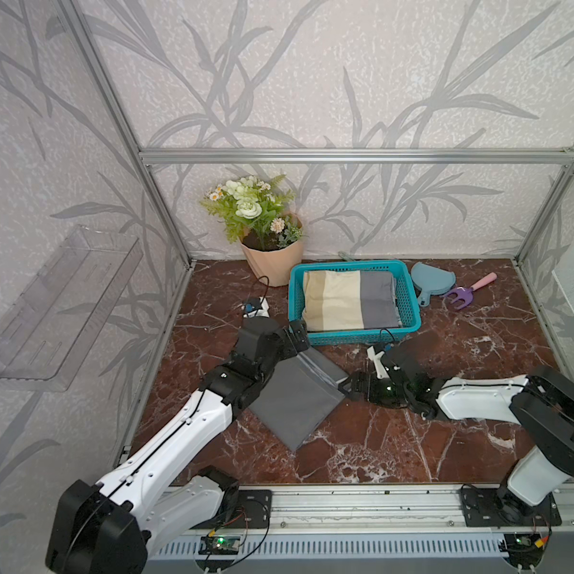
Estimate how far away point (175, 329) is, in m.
1.06
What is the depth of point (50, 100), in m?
0.70
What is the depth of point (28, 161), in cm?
64.8
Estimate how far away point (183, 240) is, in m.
1.20
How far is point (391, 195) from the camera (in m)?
1.10
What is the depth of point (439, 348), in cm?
100.8
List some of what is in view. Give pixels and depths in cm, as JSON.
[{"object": "pink handled brush", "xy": [491, 277], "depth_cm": 116.7}]
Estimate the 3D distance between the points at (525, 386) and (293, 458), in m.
0.55
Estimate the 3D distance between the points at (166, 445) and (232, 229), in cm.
64.8
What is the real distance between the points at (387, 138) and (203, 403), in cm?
79.4
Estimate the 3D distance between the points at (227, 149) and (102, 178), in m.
0.31
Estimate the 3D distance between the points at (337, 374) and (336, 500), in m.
0.29
